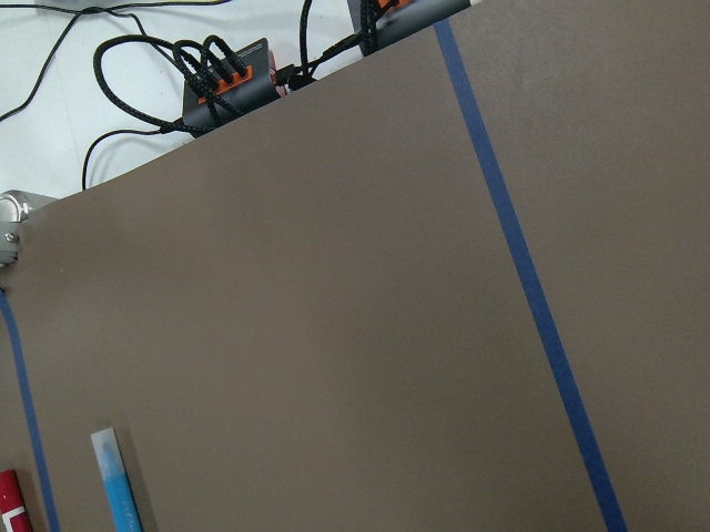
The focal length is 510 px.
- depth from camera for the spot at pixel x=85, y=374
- Approximately 40.1cm.
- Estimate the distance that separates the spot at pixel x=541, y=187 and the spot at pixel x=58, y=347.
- Straight line: 38.2cm.
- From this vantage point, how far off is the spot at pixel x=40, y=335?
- I'd estimate 41.7cm.
